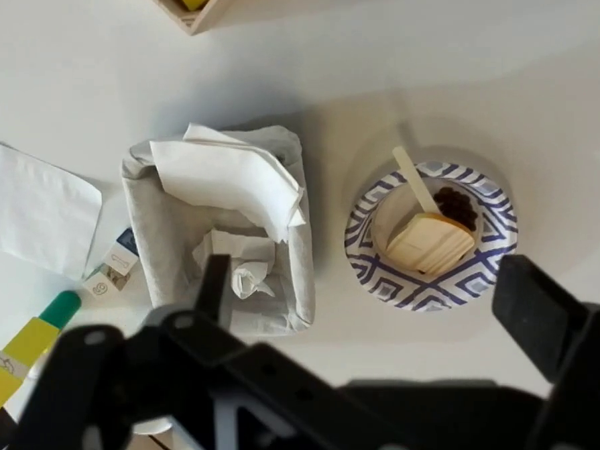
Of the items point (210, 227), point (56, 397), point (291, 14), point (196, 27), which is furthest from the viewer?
point (210, 227)

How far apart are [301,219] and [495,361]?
0.314 metres

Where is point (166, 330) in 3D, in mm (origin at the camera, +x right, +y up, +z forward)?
(-30, -24, 110)

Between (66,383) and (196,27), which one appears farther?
(196,27)

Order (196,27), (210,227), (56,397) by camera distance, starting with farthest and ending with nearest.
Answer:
(210,227) → (196,27) → (56,397)

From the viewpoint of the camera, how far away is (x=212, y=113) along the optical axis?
1.466 ft

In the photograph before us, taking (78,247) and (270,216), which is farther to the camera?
(78,247)

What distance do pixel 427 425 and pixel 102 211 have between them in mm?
472

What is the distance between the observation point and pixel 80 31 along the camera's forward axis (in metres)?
0.422

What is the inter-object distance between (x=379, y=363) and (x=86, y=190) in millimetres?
368

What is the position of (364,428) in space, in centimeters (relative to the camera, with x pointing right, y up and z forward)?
(0.9, -3.0, 7.4)

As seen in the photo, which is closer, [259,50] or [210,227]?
[259,50]

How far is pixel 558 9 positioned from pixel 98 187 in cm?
43.3

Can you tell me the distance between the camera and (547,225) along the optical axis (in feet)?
1.563

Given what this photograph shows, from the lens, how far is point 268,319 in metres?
0.444

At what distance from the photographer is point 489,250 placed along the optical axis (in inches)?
18.36

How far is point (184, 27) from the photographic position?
362 mm

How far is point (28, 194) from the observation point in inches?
19.46

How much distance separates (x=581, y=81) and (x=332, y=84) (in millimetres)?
202

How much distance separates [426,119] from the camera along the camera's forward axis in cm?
43.9

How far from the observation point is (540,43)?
40.8 centimetres

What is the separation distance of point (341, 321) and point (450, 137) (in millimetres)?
223

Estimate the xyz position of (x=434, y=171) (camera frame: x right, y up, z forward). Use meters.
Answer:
(0.113, 0.045, 0.423)
